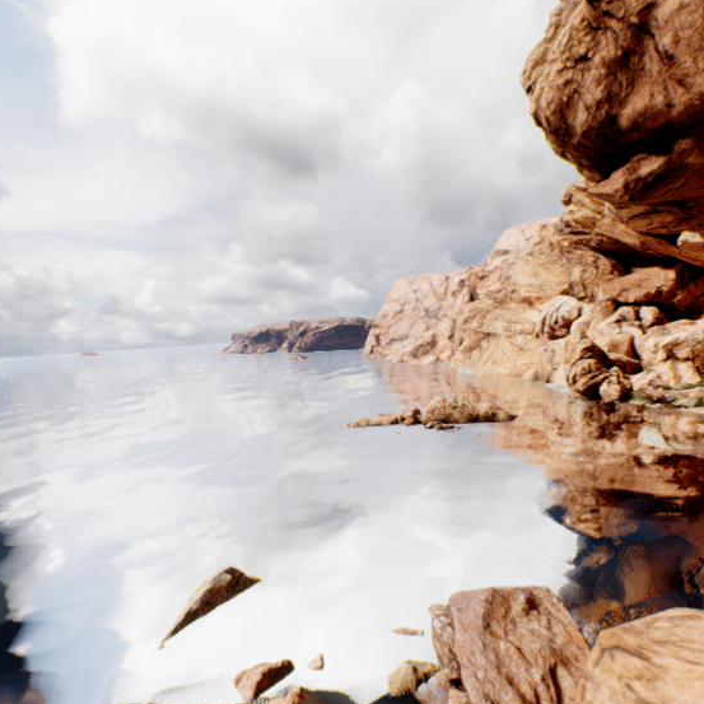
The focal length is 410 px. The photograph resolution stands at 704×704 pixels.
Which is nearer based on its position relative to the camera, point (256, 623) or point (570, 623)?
point (570, 623)

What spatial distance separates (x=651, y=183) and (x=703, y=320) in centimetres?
3797

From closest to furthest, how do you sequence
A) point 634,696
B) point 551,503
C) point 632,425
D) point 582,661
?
point 634,696 → point 582,661 → point 551,503 → point 632,425

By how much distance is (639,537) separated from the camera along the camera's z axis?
1853 cm

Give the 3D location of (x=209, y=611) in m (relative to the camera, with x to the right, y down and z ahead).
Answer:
(-5.37, 9.84, 15.51)

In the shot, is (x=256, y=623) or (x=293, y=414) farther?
(x=293, y=414)

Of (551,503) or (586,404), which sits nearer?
(551,503)

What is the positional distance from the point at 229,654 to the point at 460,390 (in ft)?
172

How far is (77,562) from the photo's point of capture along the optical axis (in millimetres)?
19733

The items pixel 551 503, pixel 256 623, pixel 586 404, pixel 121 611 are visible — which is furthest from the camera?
pixel 586 404

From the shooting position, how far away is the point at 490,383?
65881 mm

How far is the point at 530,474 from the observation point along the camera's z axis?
2689cm

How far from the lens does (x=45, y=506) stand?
26848 mm

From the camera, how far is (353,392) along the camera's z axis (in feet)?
214

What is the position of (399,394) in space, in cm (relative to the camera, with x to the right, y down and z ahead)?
(724, 639, 6152)

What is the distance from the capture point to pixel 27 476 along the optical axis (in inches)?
1302

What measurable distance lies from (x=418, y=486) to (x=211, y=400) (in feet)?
159

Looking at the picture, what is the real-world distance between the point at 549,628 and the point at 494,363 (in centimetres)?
6807

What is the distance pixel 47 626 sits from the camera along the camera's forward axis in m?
15.3

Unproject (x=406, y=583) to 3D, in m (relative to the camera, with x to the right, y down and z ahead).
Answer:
(2.25, 9.38, 16.43)

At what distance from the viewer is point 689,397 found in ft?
141

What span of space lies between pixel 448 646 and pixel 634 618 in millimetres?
7466

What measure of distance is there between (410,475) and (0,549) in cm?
2336
